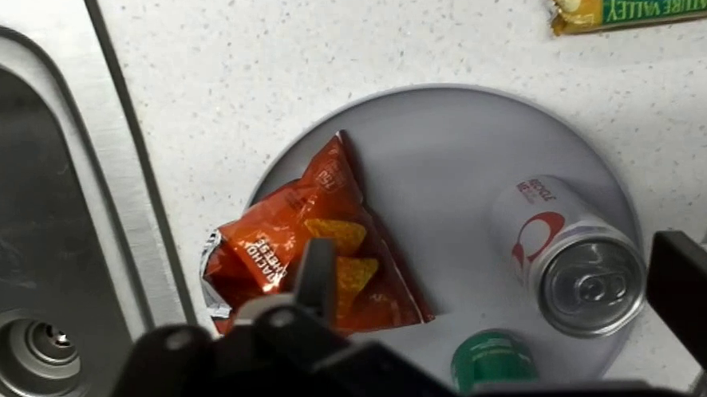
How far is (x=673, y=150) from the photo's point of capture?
0.359 meters

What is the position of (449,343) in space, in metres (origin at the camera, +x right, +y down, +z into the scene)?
(0.067, 0.101, 0.403)

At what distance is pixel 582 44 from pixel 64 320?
49.0cm

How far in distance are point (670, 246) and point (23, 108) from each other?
41.7cm

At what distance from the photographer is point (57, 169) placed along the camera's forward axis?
0.466 meters

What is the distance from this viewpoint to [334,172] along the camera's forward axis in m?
0.348

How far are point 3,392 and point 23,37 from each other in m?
0.395

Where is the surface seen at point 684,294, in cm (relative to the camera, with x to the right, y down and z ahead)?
(8.1, 2.4, 14.0)

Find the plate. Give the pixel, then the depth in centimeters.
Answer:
[451,151], 36.2 centimeters

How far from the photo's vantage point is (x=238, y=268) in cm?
32.8

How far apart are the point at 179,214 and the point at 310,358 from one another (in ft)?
1.001

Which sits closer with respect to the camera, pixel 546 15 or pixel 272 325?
pixel 272 325

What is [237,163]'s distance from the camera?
375mm

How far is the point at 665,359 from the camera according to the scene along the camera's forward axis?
0.404 meters

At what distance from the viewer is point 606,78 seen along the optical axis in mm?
348

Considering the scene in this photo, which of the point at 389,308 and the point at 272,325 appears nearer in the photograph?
the point at 272,325

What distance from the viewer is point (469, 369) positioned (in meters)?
0.386

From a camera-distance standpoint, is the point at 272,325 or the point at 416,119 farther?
the point at 416,119
